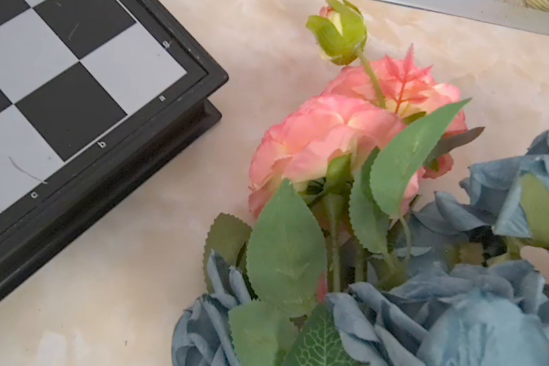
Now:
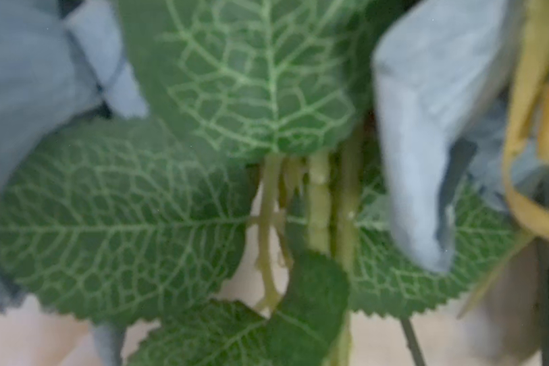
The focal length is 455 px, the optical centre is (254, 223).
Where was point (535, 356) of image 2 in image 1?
out of view
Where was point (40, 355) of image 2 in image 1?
out of view
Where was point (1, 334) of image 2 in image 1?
out of view
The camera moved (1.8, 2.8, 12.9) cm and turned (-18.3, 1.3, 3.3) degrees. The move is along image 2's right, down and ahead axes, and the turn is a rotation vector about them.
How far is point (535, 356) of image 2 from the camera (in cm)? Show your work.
Same point in image 1: out of view, so can't triangulate
Estimated depth ~ 11.8 cm
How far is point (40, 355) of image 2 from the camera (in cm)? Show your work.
Same point in image 1: out of view, so can't triangulate
Estimated depth ~ 9.8 cm
